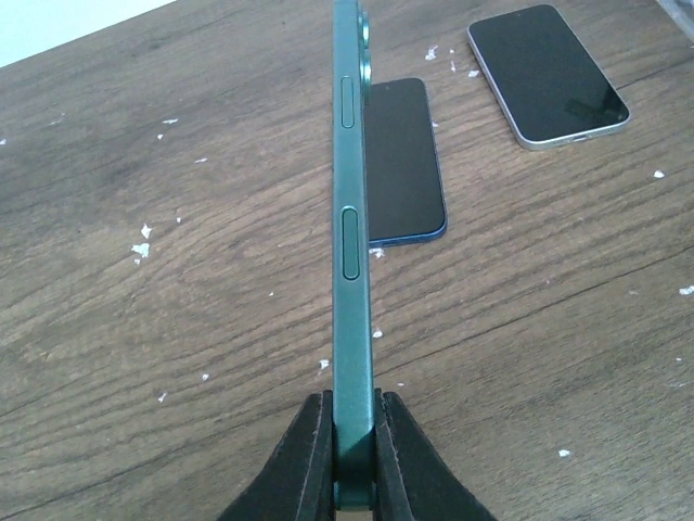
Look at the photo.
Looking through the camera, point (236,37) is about 432 mm away.
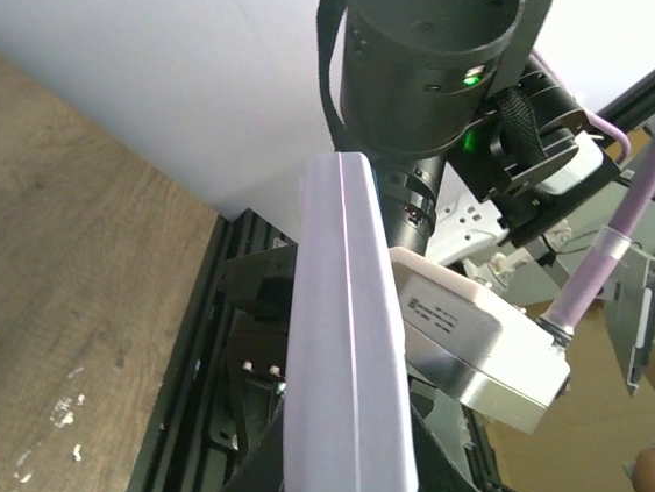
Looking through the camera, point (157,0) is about 582 mm away.
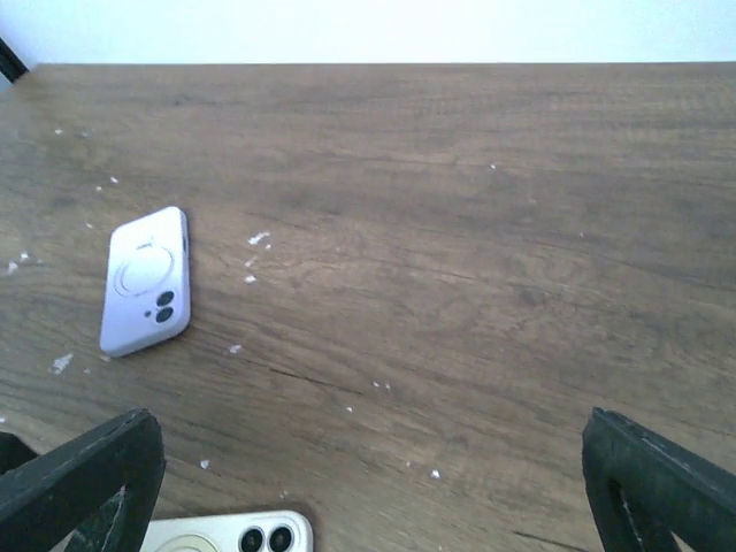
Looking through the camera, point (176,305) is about 372 mm away.
